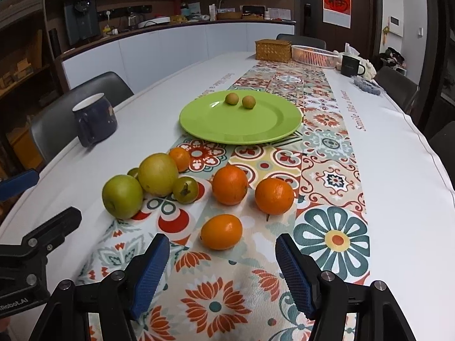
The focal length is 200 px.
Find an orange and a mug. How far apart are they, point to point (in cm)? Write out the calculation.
Orange: at (222, 232), depth ~ 16.4 cm
Mug: at (94, 115), depth ~ 30.5 cm
Gap across the image ~ 30.1 cm
Depth gap = 30.5 - 16.4 = 14.1 cm
Straight-line distance = sqrt(gap across the image**2 + depth gap**2) = sqrt(30.1**2 + 14.1**2) = 33.2 cm
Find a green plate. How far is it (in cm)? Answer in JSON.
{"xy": [207, 118], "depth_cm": 35.2}
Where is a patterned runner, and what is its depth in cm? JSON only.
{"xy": [222, 315], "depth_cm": 13.6}
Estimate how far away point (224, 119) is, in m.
0.346
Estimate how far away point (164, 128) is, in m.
0.353
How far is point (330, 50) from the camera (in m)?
1.629
